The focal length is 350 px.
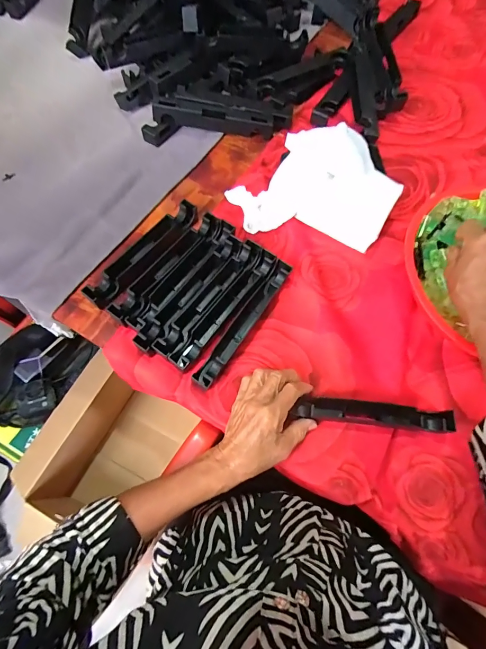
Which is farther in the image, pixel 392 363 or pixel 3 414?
pixel 3 414

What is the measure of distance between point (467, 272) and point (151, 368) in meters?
0.37

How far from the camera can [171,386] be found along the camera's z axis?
42.2 cm

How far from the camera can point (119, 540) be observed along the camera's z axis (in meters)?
0.33

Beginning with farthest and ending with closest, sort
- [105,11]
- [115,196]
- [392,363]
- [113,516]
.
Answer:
[105,11] → [115,196] → [392,363] → [113,516]

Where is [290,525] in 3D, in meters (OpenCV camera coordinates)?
(0.053, 0.223, 0.385)

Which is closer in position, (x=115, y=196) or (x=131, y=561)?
(x=131, y=561)

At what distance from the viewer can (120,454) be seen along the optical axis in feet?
3.08

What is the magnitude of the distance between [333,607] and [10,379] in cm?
84.9

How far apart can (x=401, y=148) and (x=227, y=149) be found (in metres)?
0.29

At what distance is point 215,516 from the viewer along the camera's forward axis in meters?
0.40

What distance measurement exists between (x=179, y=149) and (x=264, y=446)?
0.49m

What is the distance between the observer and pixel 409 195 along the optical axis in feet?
1.80

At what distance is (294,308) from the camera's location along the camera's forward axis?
46.0 centimetres

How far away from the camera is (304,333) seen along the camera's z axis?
1.478 feet

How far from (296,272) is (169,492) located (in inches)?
12.33

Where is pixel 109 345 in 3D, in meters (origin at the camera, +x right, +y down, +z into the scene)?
(-0.169, 0.027, 0.439)

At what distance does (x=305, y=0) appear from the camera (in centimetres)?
70.4

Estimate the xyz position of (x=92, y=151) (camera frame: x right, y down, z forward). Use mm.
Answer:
(-242, -277, 554)

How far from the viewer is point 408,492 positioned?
0.40 meters

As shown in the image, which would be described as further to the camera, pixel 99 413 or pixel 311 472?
pixel 99 413

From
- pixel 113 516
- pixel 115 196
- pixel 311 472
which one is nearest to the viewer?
pixel 113 516

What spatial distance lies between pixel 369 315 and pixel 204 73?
52.7cm
